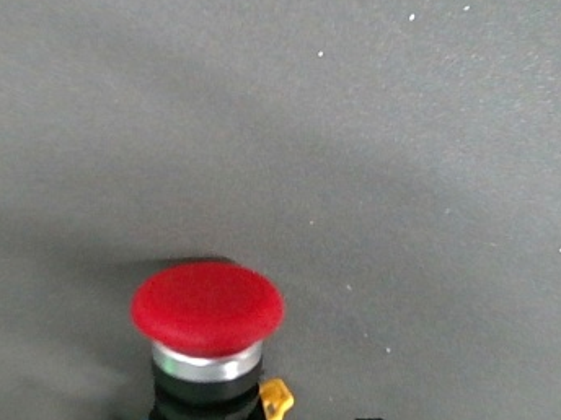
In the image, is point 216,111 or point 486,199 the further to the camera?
point 486,199

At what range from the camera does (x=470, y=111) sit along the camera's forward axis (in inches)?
6.99

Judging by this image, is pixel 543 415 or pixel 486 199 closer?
pixel 486 199

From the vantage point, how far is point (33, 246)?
165 mm

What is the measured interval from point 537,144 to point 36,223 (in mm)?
139

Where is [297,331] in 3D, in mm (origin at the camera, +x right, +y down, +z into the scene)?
(5, 36, 188)

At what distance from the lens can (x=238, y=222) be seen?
174 millimetres

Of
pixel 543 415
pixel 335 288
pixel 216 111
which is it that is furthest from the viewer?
pixel 543 415

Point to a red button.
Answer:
[206,371]

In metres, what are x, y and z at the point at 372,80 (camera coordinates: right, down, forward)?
(0.024, -0.034, 0.170)

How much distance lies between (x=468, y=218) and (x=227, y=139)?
7.4cm

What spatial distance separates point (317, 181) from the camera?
0.175 metres

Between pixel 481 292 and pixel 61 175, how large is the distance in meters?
0.127

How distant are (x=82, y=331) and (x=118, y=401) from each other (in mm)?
26

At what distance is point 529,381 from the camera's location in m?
0.208

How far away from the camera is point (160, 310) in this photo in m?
0.150

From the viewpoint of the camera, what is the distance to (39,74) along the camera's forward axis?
153mm

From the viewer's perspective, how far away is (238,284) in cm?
16.4
